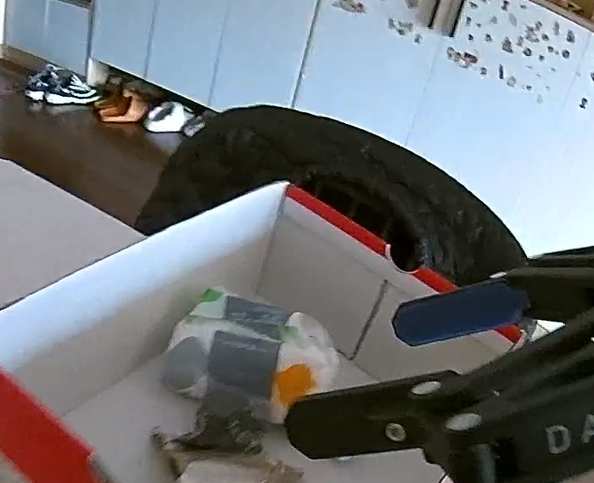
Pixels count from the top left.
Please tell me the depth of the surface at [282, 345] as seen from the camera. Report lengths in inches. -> 15.5 in.
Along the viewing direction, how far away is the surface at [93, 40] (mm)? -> 2541 mm.
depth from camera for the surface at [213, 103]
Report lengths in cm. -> 234.9 cm.
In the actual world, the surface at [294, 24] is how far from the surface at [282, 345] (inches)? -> 72.4 in.
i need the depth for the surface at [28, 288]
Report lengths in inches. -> 18.3 in.
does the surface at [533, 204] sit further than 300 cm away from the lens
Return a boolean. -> False
